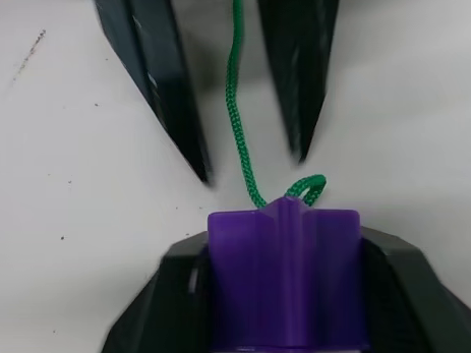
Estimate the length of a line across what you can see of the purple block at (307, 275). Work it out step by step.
Physical size ≈ 2.9 cm
Endpoints: (214, 279), (359, 274)
Size in the image = √((359 − 214)² + (279 − 274)²) = 145 px
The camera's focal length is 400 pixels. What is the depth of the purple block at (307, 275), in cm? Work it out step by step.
Depth = focal length × physical size ÷ size in the image = 400 × 2.9 ÷ 145 = 8.0 cm
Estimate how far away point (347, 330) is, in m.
0.08
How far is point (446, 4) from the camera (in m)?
0.11
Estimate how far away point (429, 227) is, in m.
0.10
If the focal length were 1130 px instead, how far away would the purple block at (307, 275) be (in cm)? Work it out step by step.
Depth = focal length × physical size ÷ size in the image = 1130 × 2.9 ÷ 145 = 22.6 cm
